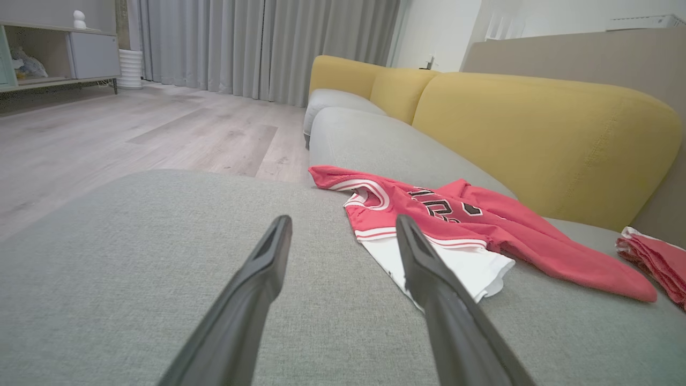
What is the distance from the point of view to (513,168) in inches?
32.42

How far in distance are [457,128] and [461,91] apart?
186 mm

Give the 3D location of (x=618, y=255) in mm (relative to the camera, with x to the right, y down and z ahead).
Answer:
(445, 82, 403)

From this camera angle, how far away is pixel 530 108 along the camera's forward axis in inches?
31.25

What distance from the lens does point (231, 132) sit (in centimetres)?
185.6

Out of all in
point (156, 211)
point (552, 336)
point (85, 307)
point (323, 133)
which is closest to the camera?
point (85, 307)

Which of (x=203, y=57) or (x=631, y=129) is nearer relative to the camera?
(x=631, y=129)

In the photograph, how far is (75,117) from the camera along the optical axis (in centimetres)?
154.3

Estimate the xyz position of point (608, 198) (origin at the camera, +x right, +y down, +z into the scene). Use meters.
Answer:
(0.691, -0.017, 0.653)

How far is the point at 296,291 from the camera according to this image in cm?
22.5

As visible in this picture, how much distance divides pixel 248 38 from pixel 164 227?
11.575 feet

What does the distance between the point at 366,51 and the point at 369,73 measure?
35.49 inches

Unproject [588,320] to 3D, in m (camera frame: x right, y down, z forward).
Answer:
(0.250, 0.118, 0.254)

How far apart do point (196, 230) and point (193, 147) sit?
4.705 ft

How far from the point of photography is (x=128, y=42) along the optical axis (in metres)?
2.388

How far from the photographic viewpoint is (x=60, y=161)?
106.0cm

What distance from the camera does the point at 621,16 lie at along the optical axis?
100.1 centimetres

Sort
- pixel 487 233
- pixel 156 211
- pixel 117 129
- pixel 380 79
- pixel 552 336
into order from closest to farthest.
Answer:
1. pixel 552 336
2. pixel 156 211
3. pixel 487 233
4. pixel 117 129
5. pixel 380 79

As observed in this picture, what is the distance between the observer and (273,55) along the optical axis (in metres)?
3.148

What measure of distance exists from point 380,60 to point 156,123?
2696 mm

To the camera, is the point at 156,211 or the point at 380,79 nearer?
the point at 156,211

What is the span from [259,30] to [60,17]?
1.784m

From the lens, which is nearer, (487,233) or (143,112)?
(487,233)
